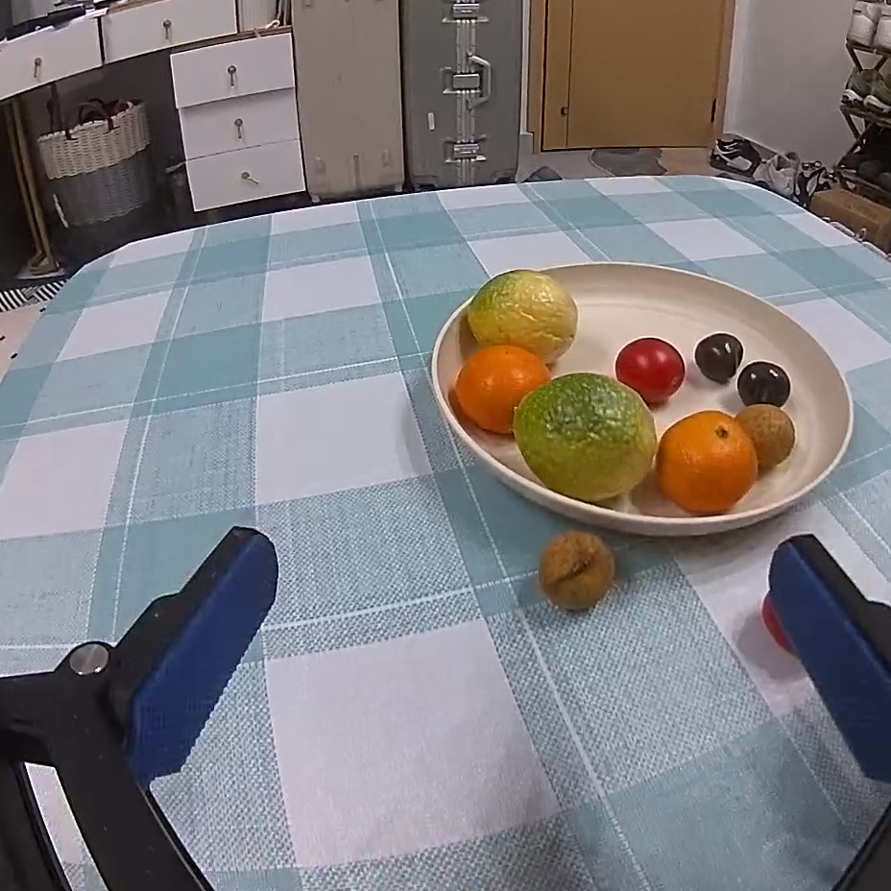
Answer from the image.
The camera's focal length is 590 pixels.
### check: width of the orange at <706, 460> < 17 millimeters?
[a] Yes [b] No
b

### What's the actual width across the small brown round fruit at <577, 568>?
28 millimeters

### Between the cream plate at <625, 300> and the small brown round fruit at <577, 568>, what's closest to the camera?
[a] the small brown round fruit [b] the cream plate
a

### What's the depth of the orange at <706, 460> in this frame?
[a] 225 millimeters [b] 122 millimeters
a

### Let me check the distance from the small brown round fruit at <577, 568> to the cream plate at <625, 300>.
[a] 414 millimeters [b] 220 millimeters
b

